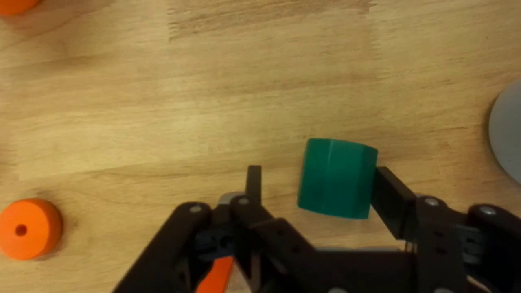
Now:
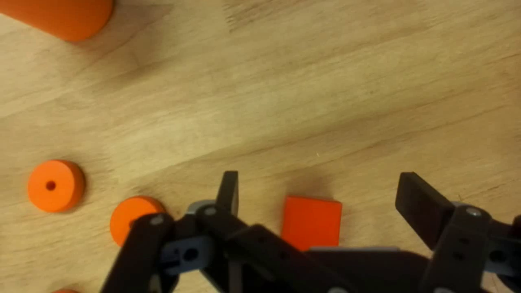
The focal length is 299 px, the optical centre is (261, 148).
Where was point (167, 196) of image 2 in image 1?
[67, 205]
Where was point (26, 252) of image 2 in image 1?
out of view
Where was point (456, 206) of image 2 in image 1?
on the gripper
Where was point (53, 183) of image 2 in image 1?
out of view
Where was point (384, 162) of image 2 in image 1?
[301, 214]
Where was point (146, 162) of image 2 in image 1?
[52, 163]
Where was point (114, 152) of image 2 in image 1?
[21, 145]
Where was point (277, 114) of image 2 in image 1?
[200, 140]
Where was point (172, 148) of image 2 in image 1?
[83, 153]
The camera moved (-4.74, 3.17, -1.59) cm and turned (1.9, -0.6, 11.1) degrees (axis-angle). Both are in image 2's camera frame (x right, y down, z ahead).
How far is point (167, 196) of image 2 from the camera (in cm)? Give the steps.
Match in image 1: (67, 205)
Lens distortion: small
Without the rotation = (67, 205) rotated by (-1.9, 0.6, -11.1) degrees = (85, 251)
Parallax in x = 85 - 167 = -82 px
Pixels from centre = 85 - 261 = -176 px
Depth = (focal length · move right - pixels from centre · move ahead) / parallax = (299 · (-4.74) - (-176) · (-1.59)) / (-82) = (-1417.26 - 279.84) / (-82) = -1697.1 / (-82) = 20.7 cm
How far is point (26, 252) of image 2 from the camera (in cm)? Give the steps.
Match in image 1: out of view, so can't triangulate
Estimated depth ≈ 21.2 cm
